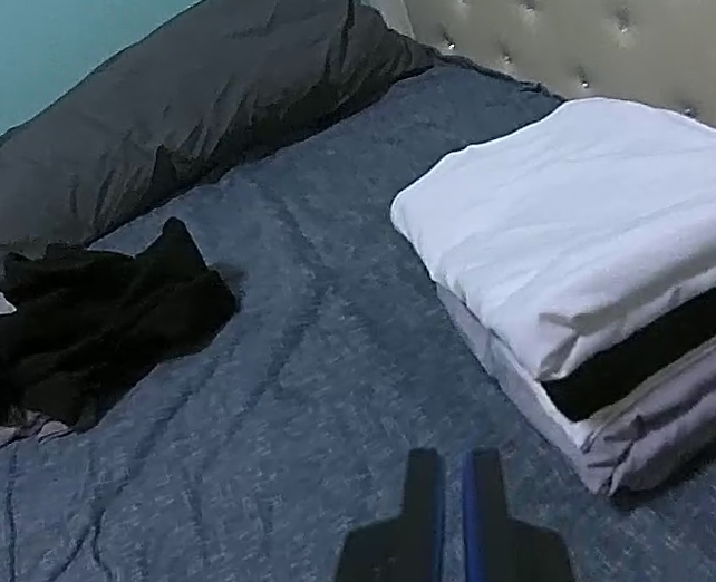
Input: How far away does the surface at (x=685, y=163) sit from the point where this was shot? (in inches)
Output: Estimated at 16.8 inches.
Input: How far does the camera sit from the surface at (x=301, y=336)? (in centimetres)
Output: Estimated at 73.6 centimetres.
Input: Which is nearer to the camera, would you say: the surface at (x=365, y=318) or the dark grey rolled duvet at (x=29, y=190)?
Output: That would be the surface at (x=365, y=318).
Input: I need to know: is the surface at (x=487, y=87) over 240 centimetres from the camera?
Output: no
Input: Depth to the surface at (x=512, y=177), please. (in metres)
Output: That's 0.558 metres.
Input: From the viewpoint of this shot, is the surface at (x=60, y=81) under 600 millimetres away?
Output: no
